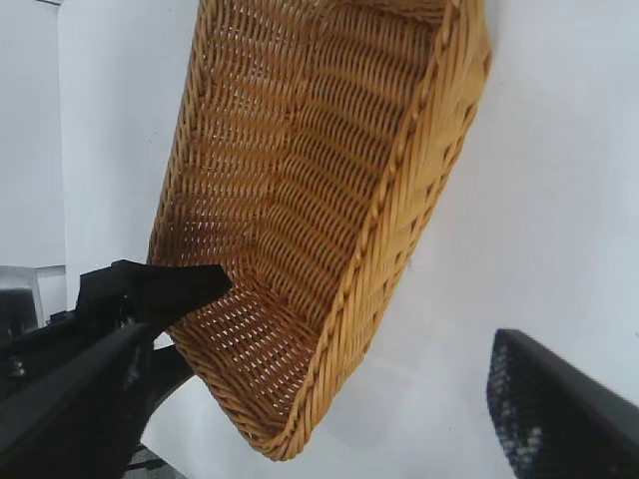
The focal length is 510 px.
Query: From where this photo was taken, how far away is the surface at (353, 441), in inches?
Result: 14.4 inches
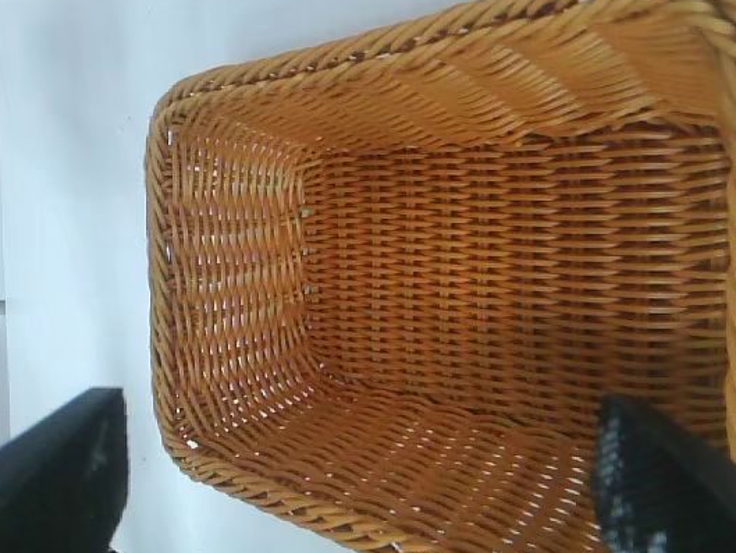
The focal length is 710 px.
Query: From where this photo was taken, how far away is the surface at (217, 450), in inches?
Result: 13.5 inches
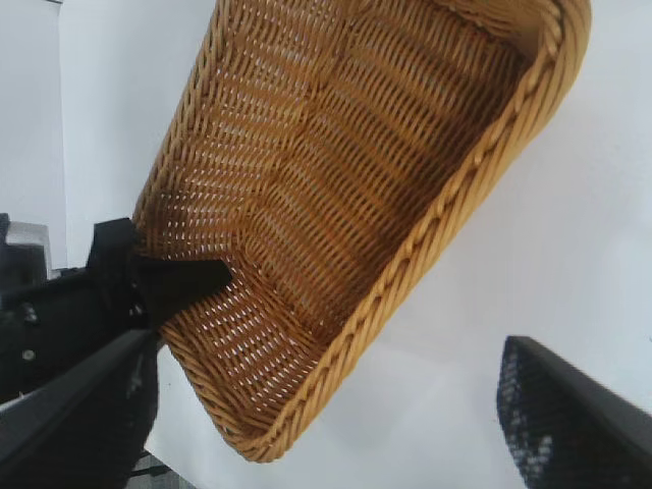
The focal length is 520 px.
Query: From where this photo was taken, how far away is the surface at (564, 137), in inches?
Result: 9.9 inches
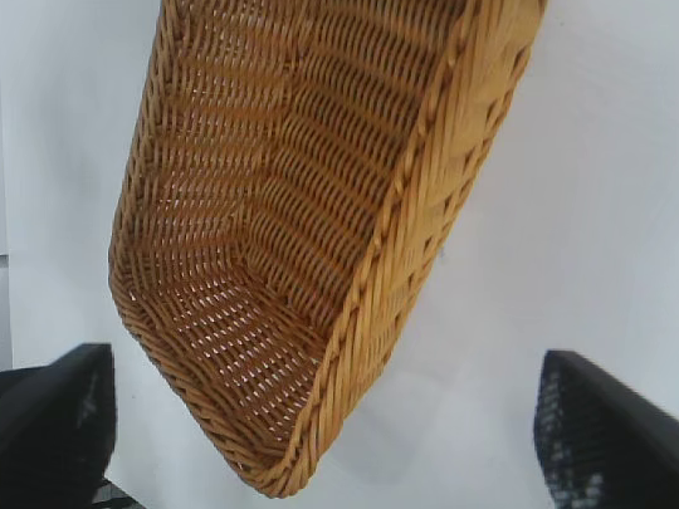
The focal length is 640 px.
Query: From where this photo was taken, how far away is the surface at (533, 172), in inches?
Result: 11.0 inches
